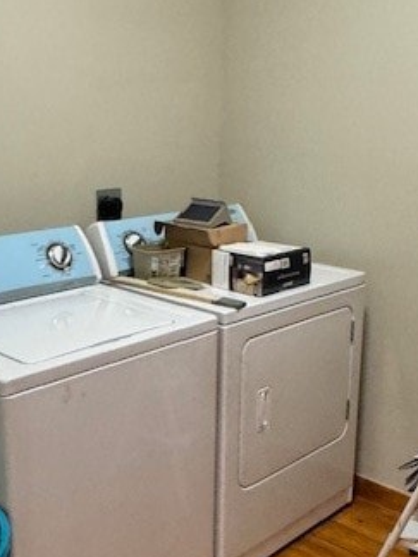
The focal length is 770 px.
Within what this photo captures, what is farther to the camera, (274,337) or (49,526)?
(274,337)

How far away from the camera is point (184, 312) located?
2129mm

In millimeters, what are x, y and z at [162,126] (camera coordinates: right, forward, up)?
(-168, 2824, 556)

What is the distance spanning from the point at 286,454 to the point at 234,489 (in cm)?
25

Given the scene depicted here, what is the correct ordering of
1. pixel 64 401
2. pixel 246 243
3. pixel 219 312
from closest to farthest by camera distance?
pixel 64 401 → pixel 219 312 → pixel 246 243

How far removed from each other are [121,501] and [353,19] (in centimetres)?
173

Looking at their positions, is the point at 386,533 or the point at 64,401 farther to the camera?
the point at 386,533

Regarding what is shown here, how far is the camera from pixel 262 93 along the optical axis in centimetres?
289

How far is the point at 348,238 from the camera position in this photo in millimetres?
2734

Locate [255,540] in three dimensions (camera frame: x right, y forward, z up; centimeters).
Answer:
(15, 236, -82)

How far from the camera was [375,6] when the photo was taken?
2.53m

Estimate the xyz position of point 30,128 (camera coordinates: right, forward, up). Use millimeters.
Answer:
(-558, 2443, 471)

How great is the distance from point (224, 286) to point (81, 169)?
0.67m

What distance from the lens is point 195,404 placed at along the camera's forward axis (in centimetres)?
206

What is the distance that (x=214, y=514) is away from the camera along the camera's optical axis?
2219 mm

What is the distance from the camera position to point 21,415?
1.66 meters

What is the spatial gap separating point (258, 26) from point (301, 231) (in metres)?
0.77

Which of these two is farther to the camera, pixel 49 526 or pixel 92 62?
pixel 92 62

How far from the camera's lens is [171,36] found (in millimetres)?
2786

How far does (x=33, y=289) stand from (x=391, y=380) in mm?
1291

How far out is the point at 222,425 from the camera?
84.5 inches

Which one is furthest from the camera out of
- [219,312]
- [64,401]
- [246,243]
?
[246,243]

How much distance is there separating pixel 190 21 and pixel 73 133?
26.1 inches
